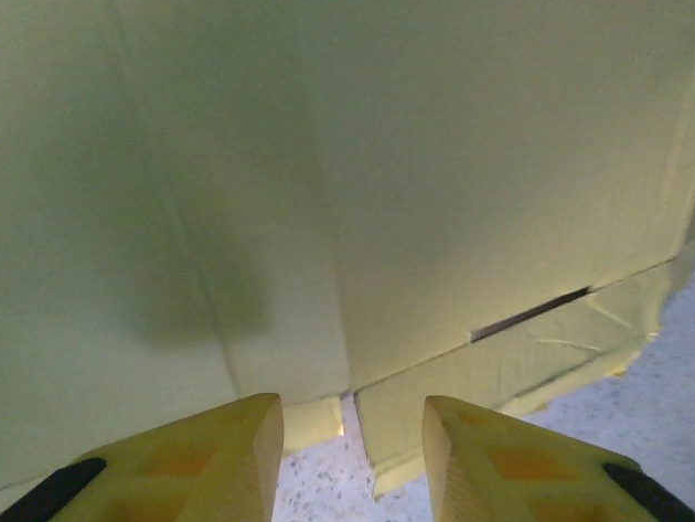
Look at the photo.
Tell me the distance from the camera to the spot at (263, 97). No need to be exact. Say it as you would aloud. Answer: three inches
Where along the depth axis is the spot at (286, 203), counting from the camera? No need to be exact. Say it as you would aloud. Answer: four inches
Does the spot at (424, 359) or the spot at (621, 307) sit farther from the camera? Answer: the spot at (621, 307)
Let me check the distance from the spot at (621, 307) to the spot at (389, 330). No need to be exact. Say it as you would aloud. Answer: four inches
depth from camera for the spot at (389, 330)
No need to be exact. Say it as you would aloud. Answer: four inches
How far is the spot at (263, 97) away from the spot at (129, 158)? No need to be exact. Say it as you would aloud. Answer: one inch
